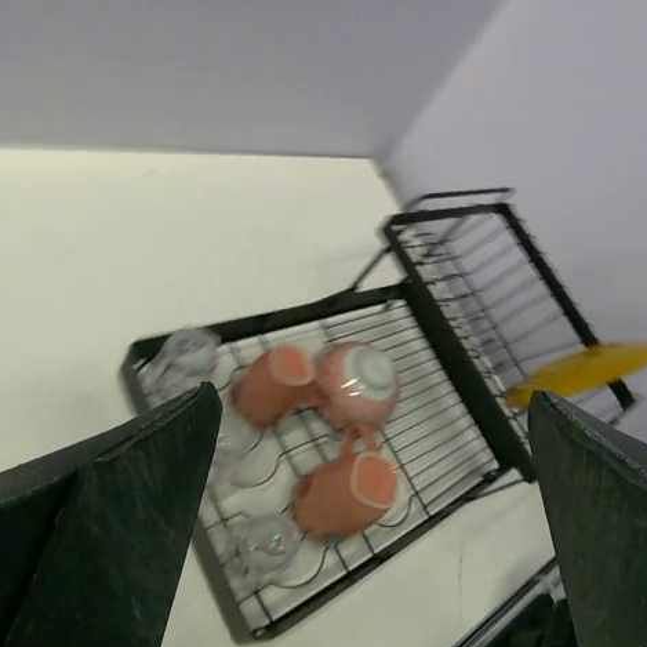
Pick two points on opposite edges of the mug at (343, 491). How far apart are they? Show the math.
Real span: about 7.5 cm
Opposite edges: (319, 465), (373, 523)
Apparent span = sqrt((373 - 319)^2 + (523 - 465)^2) = 79 px
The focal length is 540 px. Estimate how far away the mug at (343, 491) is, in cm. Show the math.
Depth = focal length * real span / apparent span = 540 * 7.5 / 79 = 51.3 cm
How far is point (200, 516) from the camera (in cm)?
45.1
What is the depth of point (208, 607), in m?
0.481
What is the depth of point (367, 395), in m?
0.602
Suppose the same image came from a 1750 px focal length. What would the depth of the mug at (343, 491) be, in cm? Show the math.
Depth = focal length * real span / apparent span = 1750 * 7.5 / 79 = 166.1 cm
